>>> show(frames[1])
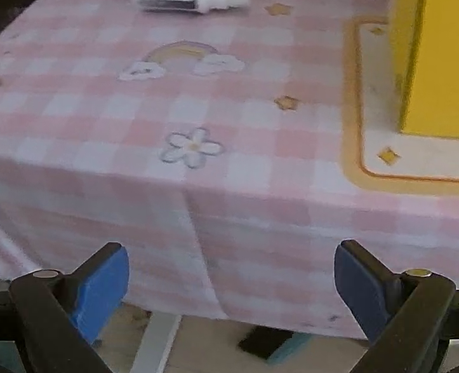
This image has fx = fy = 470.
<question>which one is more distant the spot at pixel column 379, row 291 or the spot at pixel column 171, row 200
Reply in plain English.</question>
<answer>The farther one is the spot at pixel column 171, row 200.</answer>
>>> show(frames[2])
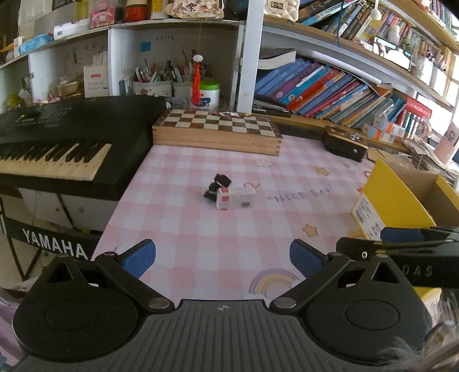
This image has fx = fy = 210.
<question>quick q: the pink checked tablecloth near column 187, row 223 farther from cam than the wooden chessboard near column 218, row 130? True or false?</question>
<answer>False.</answer>
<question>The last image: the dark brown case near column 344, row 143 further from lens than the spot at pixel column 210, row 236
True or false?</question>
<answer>True.</answer>
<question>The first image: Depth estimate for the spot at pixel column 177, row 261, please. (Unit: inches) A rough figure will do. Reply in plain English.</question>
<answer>Close to 14 inches.</answer>
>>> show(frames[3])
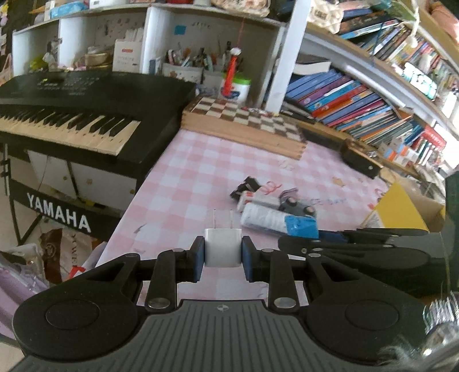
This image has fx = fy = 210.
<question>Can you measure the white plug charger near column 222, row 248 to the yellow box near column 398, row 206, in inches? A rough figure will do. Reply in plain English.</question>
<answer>roughly 12 inches</answer>
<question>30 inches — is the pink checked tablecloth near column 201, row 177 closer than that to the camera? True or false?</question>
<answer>True.</answer>
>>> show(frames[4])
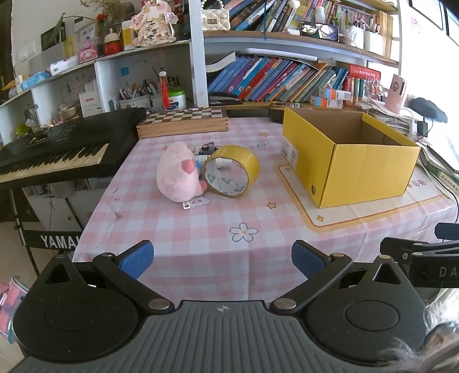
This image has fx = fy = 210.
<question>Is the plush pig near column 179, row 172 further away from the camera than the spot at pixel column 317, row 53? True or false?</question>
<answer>False.</answer>
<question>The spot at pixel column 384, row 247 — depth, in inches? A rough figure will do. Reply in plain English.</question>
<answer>I'd estimate 5 inches.</answer>
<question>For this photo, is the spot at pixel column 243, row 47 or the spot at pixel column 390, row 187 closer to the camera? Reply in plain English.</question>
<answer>The spot at pixel column 390, row 187 is closer.</answer>
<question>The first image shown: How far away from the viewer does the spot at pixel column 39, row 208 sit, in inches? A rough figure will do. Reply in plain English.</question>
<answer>14 inches.</answer>
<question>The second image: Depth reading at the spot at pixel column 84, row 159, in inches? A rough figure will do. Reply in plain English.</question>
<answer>The spot at pixel column 84, row 159 sits about 14 inches away.</answer>
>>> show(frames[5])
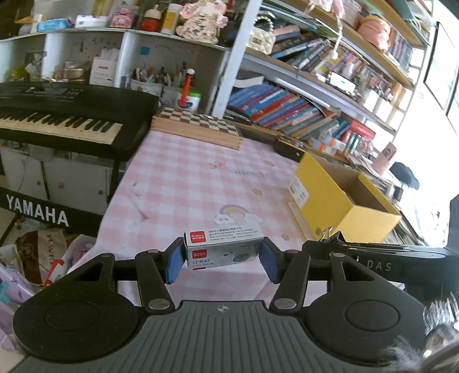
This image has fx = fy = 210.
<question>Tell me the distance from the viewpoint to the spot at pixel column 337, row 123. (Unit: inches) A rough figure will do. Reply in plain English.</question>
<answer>It's about 35 inches away.</answer>
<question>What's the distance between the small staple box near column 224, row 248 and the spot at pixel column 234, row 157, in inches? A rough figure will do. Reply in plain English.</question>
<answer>They're about 20 inches apart.</answer>
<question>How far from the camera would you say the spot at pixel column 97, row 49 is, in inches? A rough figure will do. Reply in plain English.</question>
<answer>The camera is 29 inches from the spot at pixel column 97, row 49.</answer>
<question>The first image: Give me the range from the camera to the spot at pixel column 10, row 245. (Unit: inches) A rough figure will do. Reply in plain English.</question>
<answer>I'd say 17 inches.</answer>
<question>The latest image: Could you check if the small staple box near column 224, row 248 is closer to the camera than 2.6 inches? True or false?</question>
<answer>False.</answer>
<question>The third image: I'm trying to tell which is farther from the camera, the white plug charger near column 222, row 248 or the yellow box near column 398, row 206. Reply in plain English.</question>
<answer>The yellow box is further.</answer>
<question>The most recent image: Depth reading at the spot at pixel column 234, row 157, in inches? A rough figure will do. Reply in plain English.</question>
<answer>The camera is 24 inches from the spot at pixel column 234, row 157.</answer>
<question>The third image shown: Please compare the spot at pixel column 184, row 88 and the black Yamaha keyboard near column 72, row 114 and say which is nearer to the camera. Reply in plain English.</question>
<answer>The black Yamaha keyboard near column 72, row 114 is closer.</answer>
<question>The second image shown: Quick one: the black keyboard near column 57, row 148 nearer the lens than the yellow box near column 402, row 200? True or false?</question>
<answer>False.</answer>
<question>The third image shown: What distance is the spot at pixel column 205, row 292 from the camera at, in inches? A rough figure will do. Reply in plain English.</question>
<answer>About 8 inches from the camera.</answer>
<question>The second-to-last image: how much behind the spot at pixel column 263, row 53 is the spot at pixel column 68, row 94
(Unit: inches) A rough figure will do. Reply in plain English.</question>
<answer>7 inches farther.</answer>
